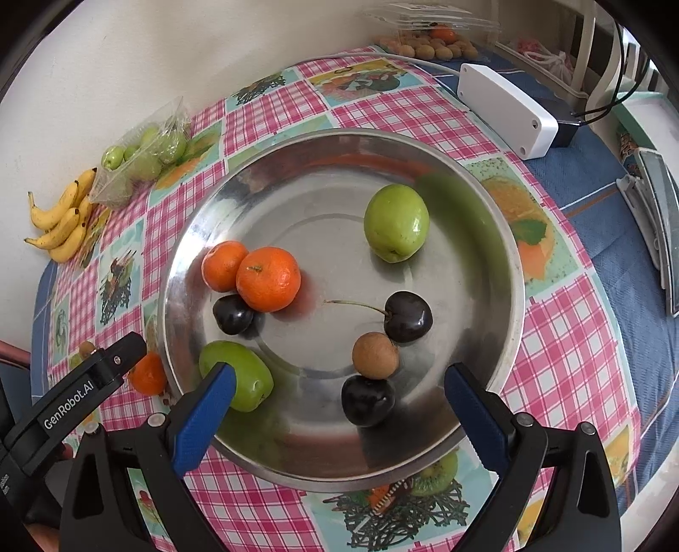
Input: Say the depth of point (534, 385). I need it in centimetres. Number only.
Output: 11.8
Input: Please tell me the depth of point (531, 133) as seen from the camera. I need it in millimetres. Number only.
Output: 140
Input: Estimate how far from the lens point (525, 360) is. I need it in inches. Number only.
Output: 4.9
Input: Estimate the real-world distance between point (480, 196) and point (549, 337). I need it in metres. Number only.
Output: 0.099
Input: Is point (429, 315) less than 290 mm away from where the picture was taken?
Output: Yes
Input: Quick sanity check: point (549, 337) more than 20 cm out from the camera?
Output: No
